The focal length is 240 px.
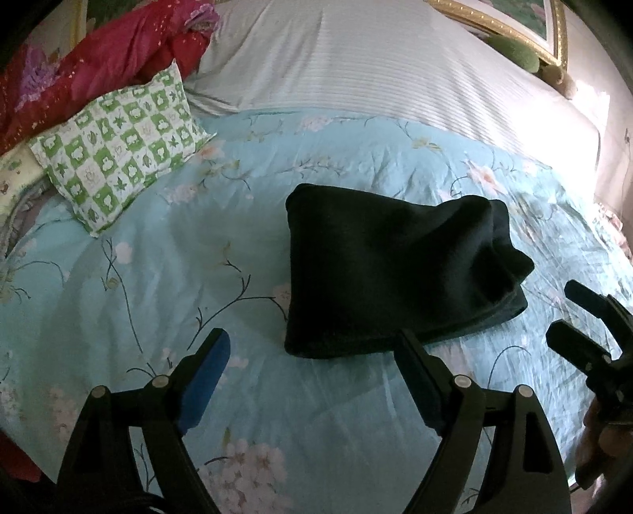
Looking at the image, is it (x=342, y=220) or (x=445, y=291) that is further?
(x=342, y=220)

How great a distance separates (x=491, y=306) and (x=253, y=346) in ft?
0.668

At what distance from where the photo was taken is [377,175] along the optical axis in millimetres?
363

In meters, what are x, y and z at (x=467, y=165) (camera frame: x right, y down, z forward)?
(0.325, -0.210, 0.401)

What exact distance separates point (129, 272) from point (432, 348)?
324 millimetres

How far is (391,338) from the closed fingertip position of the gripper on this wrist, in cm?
5.7

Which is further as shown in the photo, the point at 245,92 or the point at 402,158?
the point at 245,92

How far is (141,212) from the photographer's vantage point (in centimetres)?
28.5

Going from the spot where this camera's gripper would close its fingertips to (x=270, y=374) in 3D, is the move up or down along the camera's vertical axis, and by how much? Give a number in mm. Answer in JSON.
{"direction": "down", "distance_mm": 48}

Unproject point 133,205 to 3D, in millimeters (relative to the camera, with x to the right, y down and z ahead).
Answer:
(-279, -95, 299)

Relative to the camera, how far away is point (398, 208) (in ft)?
0.676

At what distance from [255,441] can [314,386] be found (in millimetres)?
61

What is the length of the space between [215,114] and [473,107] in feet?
2.131

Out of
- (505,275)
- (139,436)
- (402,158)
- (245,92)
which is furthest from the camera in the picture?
(245,92)

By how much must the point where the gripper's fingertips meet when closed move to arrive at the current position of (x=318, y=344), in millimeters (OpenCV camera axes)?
(5, 15, 18)

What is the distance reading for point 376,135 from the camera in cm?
42.8

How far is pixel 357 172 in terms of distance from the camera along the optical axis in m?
0.368

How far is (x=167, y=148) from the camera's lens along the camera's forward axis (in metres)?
0.367

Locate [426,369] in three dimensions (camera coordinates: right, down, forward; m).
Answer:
(0.044, 0.040, 0.080)

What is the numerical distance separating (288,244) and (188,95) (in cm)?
56.4

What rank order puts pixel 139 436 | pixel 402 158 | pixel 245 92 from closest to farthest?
pixel 139 436 < pixel 402 158 < pixel 245 92

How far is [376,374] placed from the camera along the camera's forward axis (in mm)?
171

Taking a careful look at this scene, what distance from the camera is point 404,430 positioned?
13.9 cm

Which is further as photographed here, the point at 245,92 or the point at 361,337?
the point at 245,92

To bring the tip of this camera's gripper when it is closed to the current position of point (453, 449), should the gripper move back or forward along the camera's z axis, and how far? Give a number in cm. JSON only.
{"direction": "back", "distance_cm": 8.8}

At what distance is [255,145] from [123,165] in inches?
9.97

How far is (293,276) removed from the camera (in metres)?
0.176
